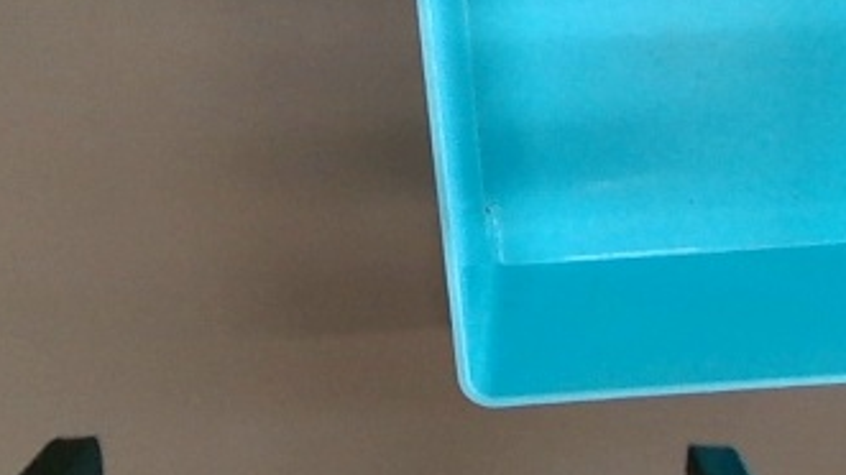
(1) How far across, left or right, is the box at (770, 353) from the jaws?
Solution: 136 mm to the right
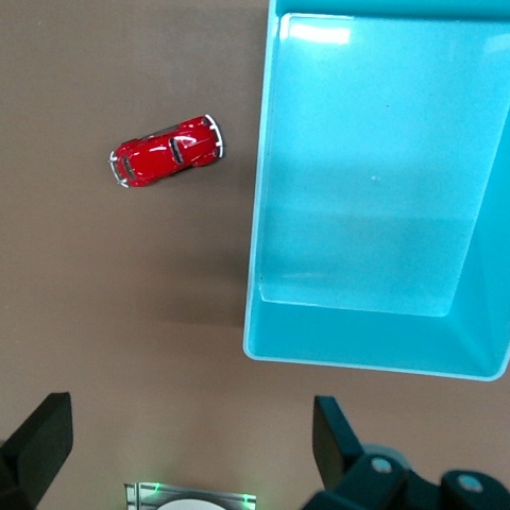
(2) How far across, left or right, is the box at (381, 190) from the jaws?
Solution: 176 mm to the right
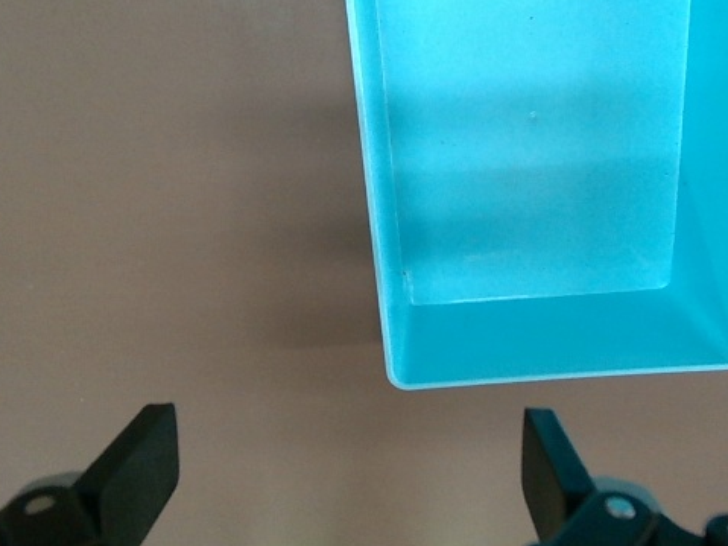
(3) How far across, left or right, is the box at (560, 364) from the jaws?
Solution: 125 mm to the right
